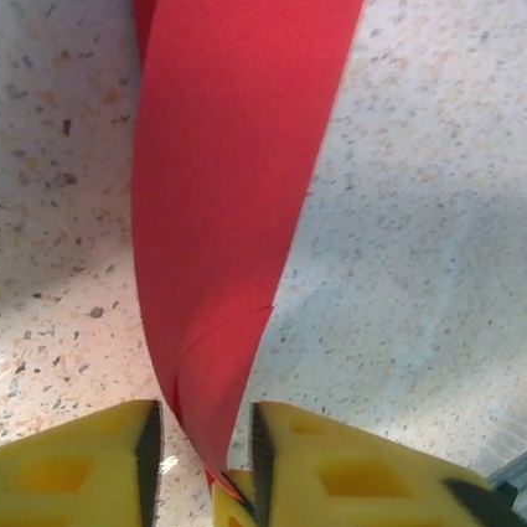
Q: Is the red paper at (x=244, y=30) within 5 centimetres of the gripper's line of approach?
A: No
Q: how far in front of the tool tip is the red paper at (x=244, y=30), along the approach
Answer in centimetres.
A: 6.5
